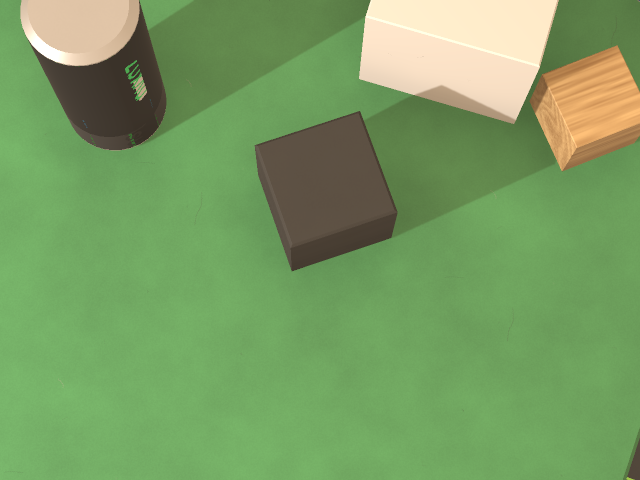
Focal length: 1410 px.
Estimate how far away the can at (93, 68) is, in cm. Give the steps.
Actual span ≈ 5.1 cm
Endpoints: (49, 81), (153, 52)
Span in the image = sqrt((153 - 49)^2 + (81 - 52)^2) = 108 px
Distance = focal length * actual span / span in the image = 1410 * 5.1 / 108 = 66.6 cm
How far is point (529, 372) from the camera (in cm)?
72.2
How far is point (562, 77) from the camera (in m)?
0.716
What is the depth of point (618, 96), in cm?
71.3
